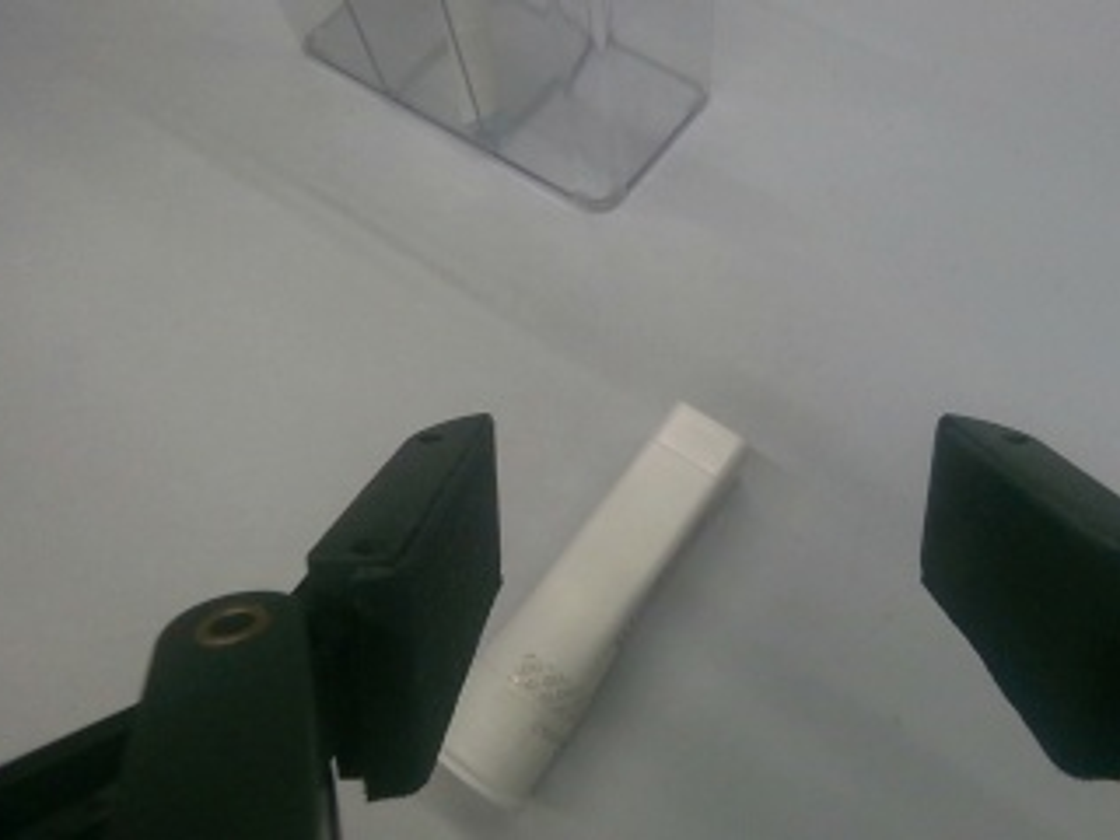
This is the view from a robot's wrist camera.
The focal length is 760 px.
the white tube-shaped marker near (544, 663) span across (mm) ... 19
